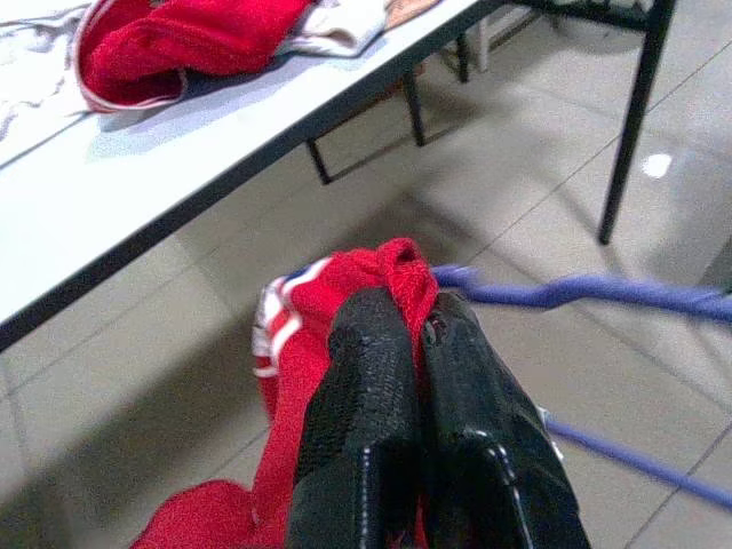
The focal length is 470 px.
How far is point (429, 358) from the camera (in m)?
0.069
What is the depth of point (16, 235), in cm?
28.1
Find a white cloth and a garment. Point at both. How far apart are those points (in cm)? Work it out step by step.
White cloth: at (336, 28), depth ≈ 31.1 cm
Garment: at (138, 45), depth ≈ 29.4 cm
Difference in the image plane ≈ 12.6 cm
Depth difference = 31.1 − 29.4 = 1.7 cm
Distance = √(difference in the image plane² + depth difference²) = √(12.6² + 1.7²) = 12.7 cm
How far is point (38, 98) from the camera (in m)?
0.363
